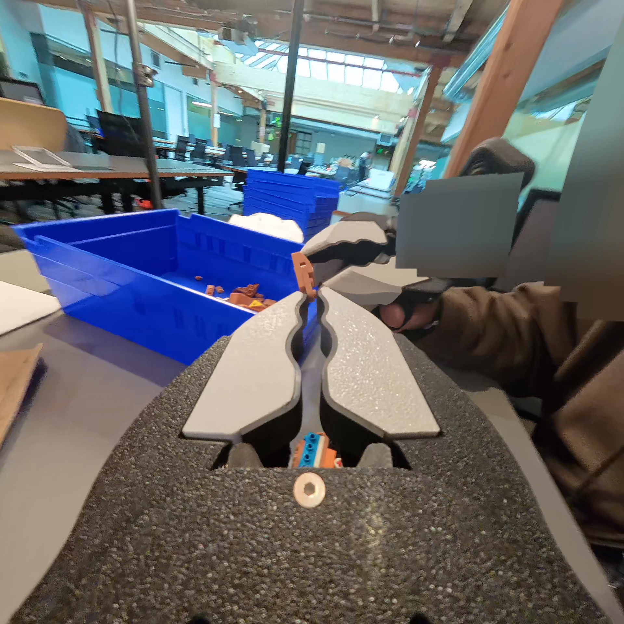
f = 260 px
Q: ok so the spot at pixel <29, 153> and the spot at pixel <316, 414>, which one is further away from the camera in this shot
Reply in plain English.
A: Of the spot at pixel <29, 153> and the spot at pixel <316, 414>, the one farther from the camera is the spot at pixel <29, 153>.
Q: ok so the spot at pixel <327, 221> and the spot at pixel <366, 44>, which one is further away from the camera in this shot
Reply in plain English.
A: Of the spot at pixel <327, 221> and the spot at pixel <366, 44>, the one farther from the camera is the spot at pixel <366, 44>.
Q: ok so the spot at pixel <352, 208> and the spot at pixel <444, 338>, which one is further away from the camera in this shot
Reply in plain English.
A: Of the spot at pixel <352, 208> and the spot at pixel <444, 338>, the one farther from the camera is the spot at pixel <352, 208>.
